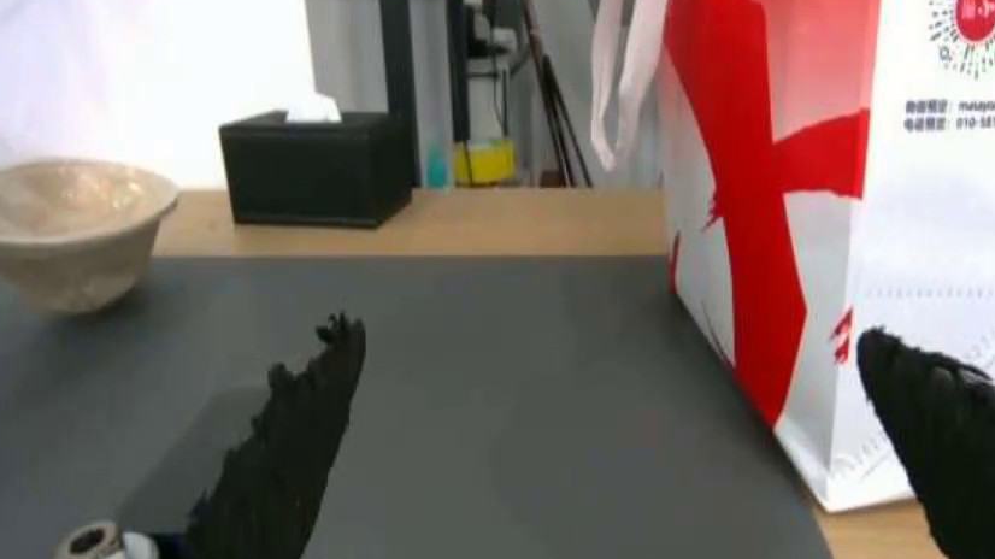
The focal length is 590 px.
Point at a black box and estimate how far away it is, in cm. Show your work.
Location: (340, 175)
Edge pixels: (225, 167), (413, 170)
Apparent size = √((413 - 225)² + (170 - 167)²) = 188 px
True size ≈ 23.3 cm
Distance from the camera = focal length × true size / apparent size = 590 × 23.3 / 188 = 73.1 cm
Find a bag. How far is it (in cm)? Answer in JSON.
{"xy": [898, 87], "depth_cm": 26.8}
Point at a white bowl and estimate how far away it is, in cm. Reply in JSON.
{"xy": [47, 241], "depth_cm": 44.4}
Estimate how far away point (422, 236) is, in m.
0.708
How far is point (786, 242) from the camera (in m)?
0.311
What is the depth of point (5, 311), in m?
0.548
